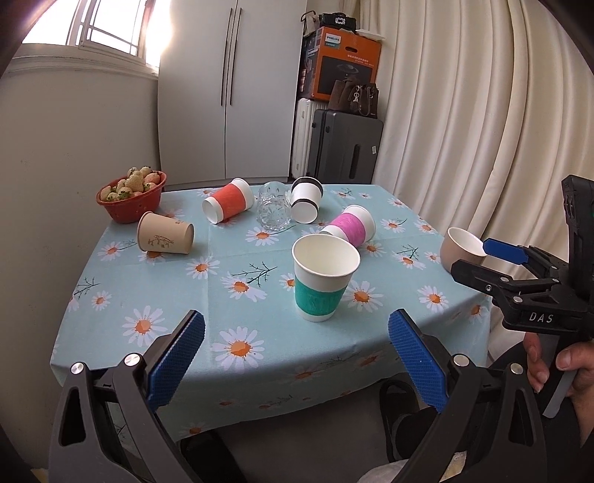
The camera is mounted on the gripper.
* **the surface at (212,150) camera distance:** 1.50 m.
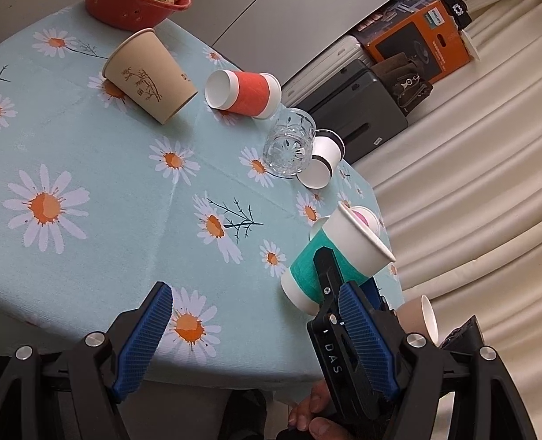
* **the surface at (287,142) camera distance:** 0.35 m.
